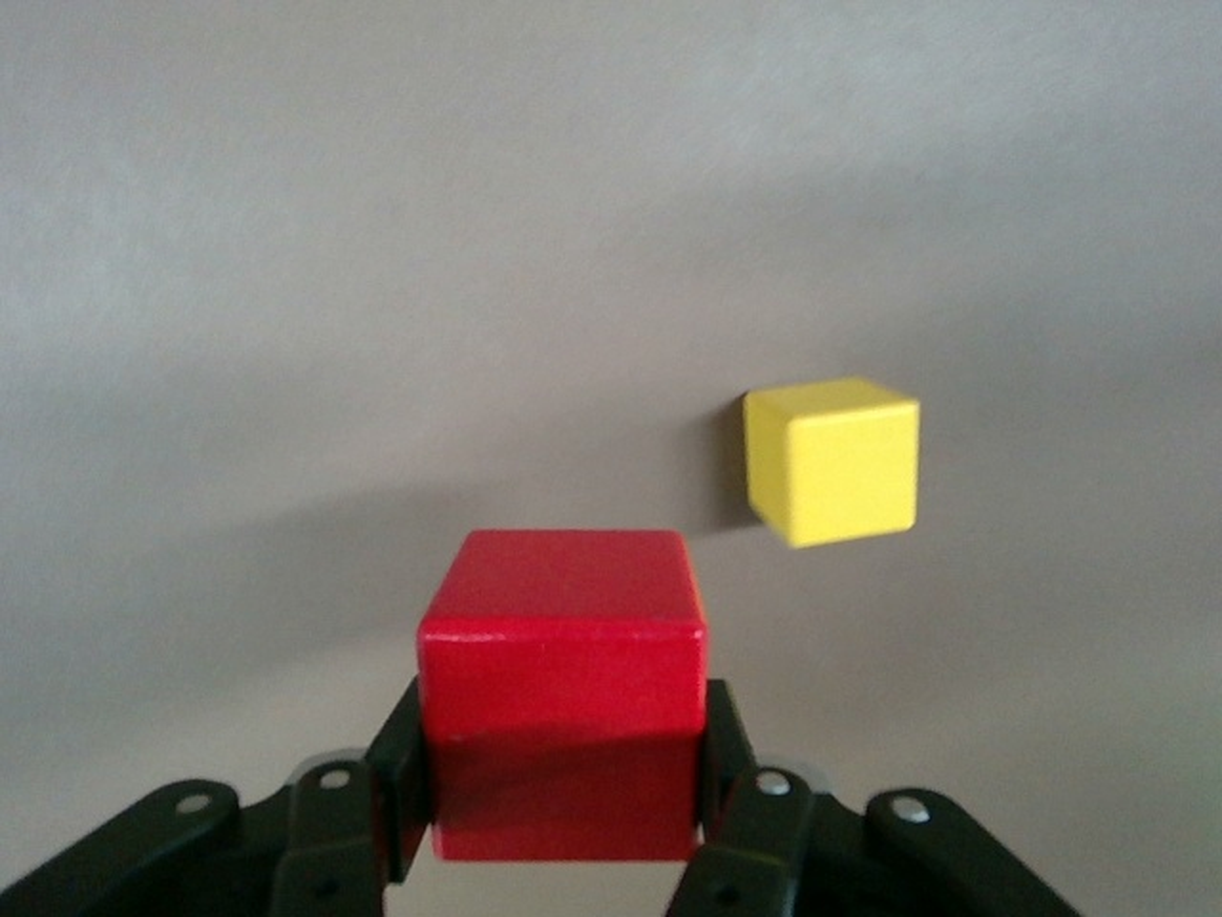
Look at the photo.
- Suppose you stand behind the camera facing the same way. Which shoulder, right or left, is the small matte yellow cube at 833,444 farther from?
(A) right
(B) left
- (B) left
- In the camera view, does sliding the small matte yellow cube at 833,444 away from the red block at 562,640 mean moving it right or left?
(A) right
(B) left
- (A) right
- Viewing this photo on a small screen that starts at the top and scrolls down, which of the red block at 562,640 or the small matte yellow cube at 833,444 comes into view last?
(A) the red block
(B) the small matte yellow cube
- (A) the red block
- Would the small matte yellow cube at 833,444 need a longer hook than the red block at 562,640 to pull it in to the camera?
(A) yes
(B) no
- (A) yes
